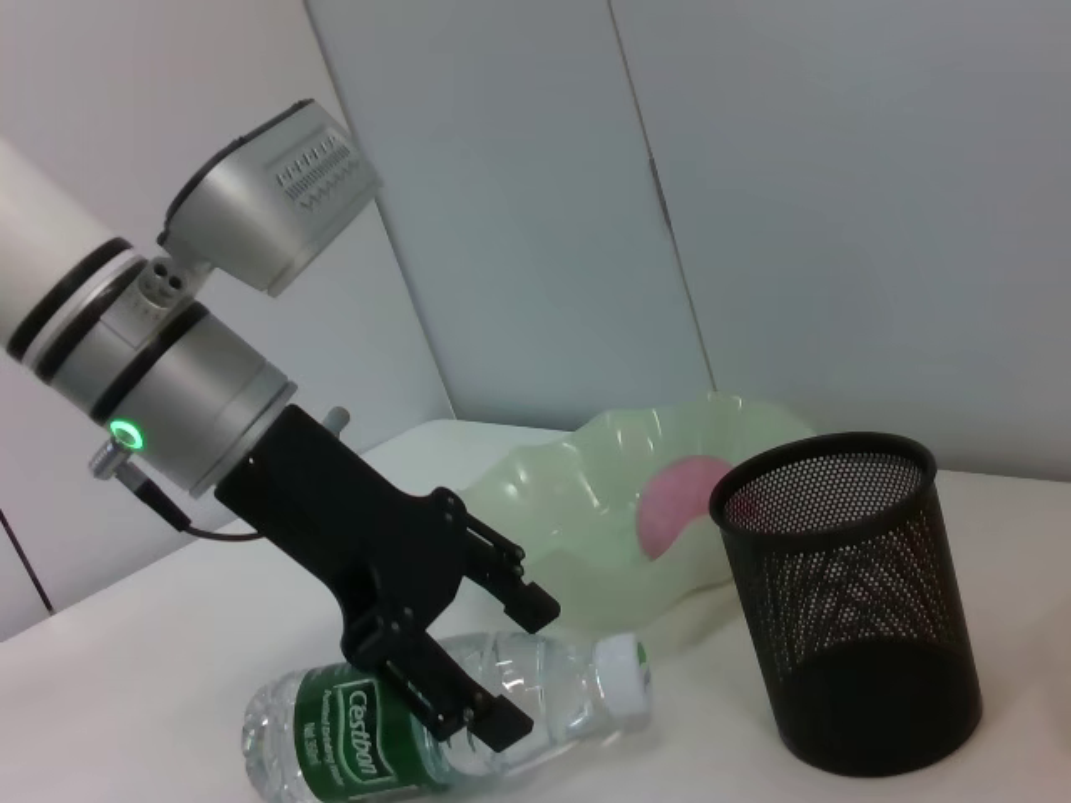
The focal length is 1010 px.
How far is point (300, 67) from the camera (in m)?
0.917
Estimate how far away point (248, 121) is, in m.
0.893
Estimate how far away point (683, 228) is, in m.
0.668
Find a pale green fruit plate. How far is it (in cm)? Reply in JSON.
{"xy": [563, 497], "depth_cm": 65.1}
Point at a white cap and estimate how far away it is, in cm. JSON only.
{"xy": [623, 673], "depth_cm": 43.7}
